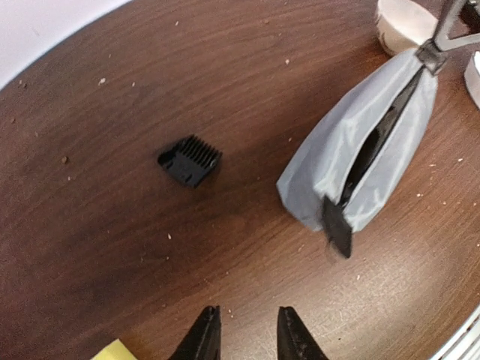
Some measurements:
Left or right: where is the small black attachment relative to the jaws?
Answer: left
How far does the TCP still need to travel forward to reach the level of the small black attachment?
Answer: 17.7 cm
